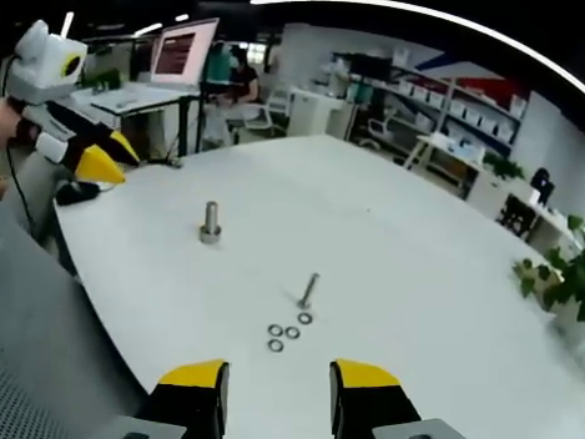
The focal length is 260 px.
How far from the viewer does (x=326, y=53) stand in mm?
4898

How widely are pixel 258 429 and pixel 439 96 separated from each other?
5327mm

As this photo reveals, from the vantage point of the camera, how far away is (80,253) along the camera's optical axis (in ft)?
1.04

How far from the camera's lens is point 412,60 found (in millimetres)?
4136

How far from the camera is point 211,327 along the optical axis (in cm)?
28.2

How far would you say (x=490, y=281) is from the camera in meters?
0.50

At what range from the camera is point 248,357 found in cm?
26.0

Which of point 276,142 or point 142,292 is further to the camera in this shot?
point 276,142

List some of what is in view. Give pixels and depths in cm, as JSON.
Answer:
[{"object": "thicker bolt", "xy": [210, 222], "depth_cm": 39.8}, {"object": "thin threaded stud", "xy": [311, 288], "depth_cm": 32.0}, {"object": "washers", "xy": [275, 329], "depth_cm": 30.0}]

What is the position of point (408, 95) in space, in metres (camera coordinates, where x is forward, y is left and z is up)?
(4.364, -2.267, 2.430)

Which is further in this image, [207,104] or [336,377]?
[207,104]

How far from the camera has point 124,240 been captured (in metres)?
0.37

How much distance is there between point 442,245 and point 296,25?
6.40 m

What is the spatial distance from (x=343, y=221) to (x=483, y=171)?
2.52 metres

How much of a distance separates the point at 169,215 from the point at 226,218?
0.11 m

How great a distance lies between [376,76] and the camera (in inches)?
135.27

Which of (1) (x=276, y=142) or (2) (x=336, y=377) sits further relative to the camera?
(1) (x=276, y=142)

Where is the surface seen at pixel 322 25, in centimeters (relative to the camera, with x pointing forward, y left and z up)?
(467.9, -76.4, 432.8)
